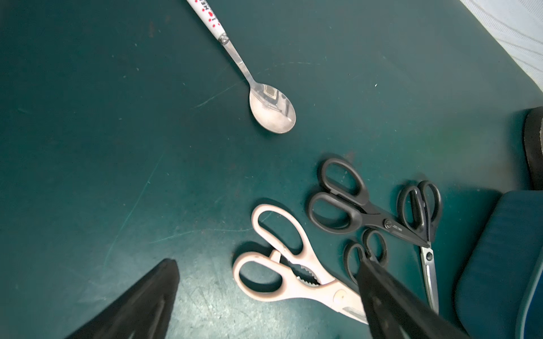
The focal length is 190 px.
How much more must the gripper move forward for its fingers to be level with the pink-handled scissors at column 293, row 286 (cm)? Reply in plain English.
The remaining forward travel before the fingers are even with the pink-handled scissors at column 293, row 286 is 4.8 centimeters.
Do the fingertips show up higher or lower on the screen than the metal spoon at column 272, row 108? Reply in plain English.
The fingertips are lower in the image.
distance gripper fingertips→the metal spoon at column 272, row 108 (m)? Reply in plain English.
The metal spoon at column 272, row 108 is located 0.121 meters from the end effector's fingertips.
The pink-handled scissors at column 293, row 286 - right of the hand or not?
Yes.
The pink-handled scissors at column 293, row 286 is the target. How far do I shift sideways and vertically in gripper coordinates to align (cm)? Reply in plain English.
In the gripper frame, pointing the fingers straight at the pink-handled scissors at column 293, row 286 calls for a shift of 2.3 centimeters to the right and 8.6 centimeters down.
